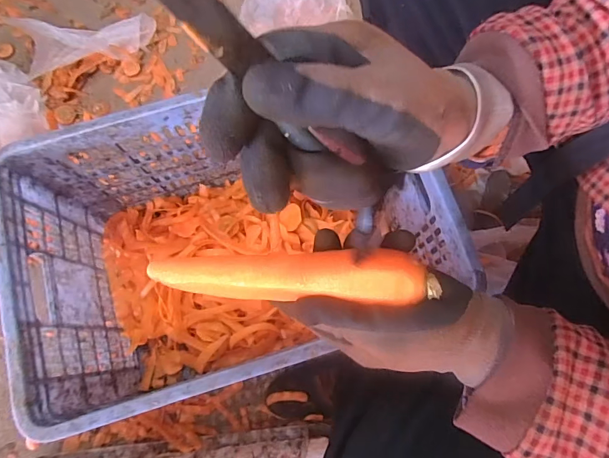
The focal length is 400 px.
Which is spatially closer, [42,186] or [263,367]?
[263,367]

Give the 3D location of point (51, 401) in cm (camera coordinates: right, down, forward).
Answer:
(-28.0, 19.2, 45.2)

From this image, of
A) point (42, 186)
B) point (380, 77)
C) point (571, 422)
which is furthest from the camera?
point (42, 186)

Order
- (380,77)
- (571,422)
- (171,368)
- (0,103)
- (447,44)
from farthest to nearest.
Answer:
(0,103) → (171,368) → (447,44) → (571,422) → (380,77)

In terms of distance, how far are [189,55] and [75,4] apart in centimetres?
29.2

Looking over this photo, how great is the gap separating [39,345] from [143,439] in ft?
0.86

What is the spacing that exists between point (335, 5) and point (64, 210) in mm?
633

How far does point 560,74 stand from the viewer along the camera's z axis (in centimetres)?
23.3

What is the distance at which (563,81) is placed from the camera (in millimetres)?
235

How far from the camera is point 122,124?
504 mm

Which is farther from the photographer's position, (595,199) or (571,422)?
(595,199)

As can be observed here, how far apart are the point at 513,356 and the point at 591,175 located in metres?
0.17

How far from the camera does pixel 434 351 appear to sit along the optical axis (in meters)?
0.24

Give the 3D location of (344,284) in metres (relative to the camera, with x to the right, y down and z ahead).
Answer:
(0.027, 0.037, 0.259)

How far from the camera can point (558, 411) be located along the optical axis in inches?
8.78

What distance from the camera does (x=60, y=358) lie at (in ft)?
1.59

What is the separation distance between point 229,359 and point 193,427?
11.9 cm

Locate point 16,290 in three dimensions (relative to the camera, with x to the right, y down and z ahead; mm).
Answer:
(-324, 70, 463)

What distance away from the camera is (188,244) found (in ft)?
2.19

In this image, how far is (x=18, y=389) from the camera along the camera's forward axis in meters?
0.42

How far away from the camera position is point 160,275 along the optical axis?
311mm

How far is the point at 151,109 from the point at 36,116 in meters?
0.41

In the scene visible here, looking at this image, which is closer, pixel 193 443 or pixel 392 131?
pixel 392 131
